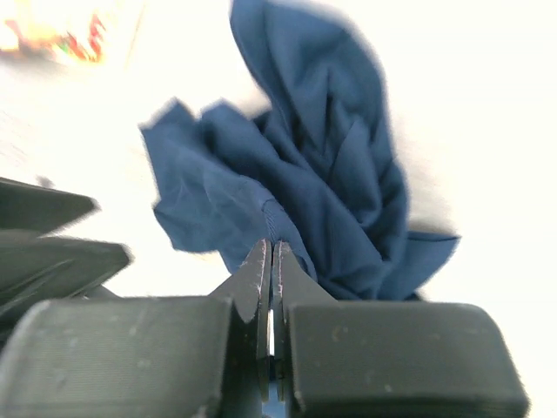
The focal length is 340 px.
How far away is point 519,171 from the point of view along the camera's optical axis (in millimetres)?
269

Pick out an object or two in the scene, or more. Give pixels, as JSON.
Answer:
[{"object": "shirts", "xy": [322, 175]}]

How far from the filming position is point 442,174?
0.287m

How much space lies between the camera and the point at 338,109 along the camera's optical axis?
26.5 centimetres

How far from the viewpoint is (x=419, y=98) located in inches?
11.53

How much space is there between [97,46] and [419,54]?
351 mm

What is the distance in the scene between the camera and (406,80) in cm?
29.6

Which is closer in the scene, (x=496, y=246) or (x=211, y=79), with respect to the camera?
(x=496, y=246)

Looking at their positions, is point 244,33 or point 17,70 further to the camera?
point 17,70

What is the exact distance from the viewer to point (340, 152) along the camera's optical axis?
0.861 ft

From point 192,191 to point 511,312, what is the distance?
0.932 feet

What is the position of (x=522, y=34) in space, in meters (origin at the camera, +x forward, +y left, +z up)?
(0.268, -0.193, 0.139)

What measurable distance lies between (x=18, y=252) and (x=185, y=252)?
0.208 metres

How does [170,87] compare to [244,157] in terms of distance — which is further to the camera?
[170,87]

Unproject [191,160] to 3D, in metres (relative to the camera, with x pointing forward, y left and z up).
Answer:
(0.282, 0.074, 0.040)

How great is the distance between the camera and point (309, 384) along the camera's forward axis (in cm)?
3.2

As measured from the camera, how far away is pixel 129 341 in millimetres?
32

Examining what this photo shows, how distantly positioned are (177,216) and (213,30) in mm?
200
